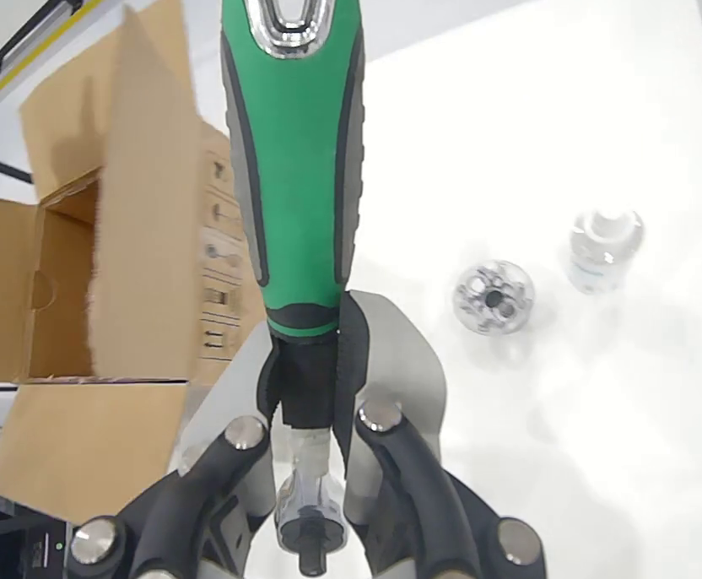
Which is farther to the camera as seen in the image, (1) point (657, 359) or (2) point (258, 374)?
(1) point (657, 359)

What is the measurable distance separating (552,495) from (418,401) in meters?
0.305

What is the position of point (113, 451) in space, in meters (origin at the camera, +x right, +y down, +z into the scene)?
(-0.200, 0.137, 0.321)

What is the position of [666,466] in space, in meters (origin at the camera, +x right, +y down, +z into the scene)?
(0.226, 0.128, 0.292)

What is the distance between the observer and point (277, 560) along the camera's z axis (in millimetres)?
429

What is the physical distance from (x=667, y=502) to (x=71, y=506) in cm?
46.6

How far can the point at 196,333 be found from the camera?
317mm

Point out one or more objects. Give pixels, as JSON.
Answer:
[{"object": "small clear bottle", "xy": [607, 250]}]

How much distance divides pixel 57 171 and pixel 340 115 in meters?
0.524

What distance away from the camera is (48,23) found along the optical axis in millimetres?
2474

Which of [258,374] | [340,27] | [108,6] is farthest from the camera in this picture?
[108,6]

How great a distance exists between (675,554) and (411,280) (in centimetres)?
29.0

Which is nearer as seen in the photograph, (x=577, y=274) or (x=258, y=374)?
(x=258, y=374)

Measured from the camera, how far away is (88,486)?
1.045 feet

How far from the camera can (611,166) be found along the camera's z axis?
1.127ft

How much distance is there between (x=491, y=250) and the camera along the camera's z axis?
0.379 m

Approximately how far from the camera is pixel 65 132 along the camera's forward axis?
44.0cm

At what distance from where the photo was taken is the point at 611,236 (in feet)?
0.798
